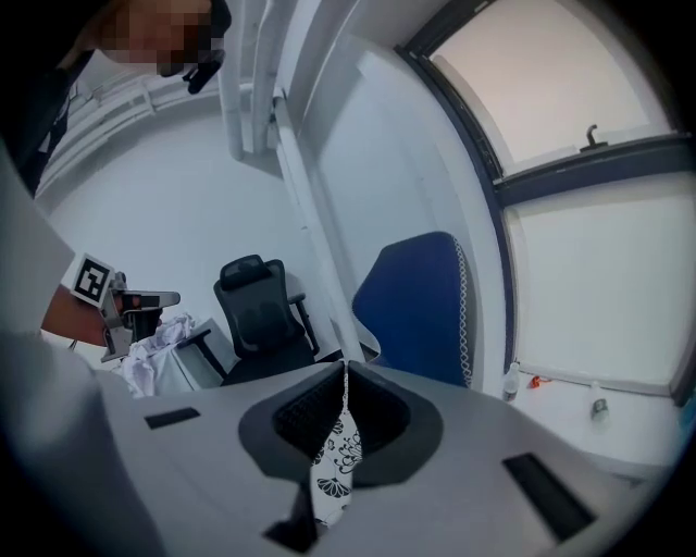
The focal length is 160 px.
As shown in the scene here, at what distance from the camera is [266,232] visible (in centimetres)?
106.9

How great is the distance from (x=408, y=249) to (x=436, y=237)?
0.247 feet

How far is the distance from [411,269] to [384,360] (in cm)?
34.5

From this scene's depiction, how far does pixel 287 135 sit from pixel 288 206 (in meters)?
0.50

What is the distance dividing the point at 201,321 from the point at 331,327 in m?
0.92

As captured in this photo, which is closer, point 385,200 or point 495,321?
point 495,321

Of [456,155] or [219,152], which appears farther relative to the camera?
[219,152]

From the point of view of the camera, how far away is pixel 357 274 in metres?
0.97

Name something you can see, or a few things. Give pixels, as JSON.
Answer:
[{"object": "cushion", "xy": [333, 467]}]

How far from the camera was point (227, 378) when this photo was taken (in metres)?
0.67

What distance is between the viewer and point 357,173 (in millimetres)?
653

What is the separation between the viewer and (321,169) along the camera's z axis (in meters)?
0.90

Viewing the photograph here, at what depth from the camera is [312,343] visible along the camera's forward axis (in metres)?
0.86

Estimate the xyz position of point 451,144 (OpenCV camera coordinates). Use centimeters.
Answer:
(31.9, -42.9, 37.7)

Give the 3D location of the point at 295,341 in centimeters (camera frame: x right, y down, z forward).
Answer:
(-32.6, 35.7, 92.1)

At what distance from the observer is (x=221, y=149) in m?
0.89

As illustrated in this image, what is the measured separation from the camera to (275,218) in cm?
109.1

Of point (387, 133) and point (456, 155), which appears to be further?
point (387, 133)
